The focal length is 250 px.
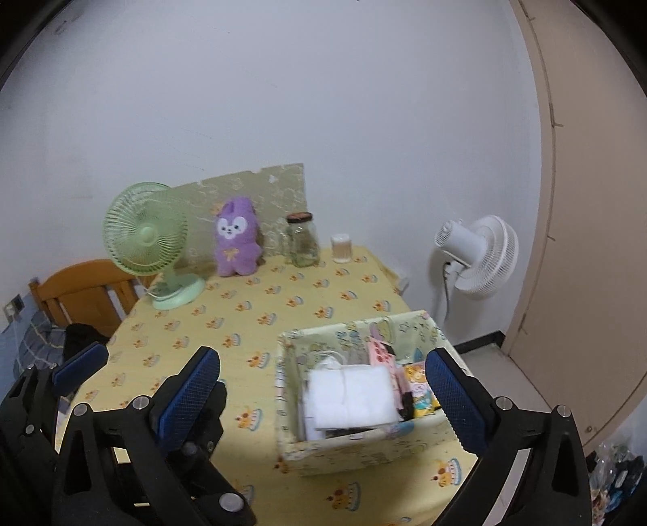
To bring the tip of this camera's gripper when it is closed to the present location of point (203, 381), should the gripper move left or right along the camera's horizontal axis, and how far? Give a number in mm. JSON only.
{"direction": "left", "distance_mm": 50}

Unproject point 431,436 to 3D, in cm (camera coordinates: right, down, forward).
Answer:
(10.8, 15.6, 19.3)

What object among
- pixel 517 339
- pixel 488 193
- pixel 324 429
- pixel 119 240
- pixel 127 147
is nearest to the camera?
pixel 324 429

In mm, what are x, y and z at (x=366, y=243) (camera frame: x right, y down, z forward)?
(148, -116, 817)

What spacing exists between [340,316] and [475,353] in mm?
1170

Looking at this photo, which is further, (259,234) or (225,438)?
(259,234)

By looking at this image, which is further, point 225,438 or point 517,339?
point 517,339

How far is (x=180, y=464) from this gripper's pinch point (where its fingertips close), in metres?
0.092

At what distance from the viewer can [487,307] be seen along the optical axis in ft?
3.459

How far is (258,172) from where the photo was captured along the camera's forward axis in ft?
2.202

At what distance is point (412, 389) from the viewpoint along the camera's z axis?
0.235 metres

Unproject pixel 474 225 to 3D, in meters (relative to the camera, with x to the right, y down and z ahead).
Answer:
(0.518, -0.181, 0.716)

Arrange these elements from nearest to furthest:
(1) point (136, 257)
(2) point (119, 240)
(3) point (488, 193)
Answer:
(2) point (119, 240) → (1) point (136, 257) → (3) point (488, 193)

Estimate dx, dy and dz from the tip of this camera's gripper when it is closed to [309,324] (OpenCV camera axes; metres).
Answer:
(-0.024, 0.050, 0.339)

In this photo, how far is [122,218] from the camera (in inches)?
15.56

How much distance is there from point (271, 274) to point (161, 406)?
62.0 centimetres

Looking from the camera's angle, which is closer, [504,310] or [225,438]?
[225,438]

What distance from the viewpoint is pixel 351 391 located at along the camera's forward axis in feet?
0.717

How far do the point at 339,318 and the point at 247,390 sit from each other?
0.221 meters

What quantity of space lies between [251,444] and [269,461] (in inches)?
1.36

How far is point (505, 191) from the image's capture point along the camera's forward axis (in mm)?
778

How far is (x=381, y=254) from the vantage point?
2.762ft

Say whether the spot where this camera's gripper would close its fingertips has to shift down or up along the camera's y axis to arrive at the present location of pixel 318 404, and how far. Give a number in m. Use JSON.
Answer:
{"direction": "down", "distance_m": 0.078}

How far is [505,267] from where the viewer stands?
573mm

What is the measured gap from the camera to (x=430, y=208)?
78.7 cm

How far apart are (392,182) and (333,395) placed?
698mm
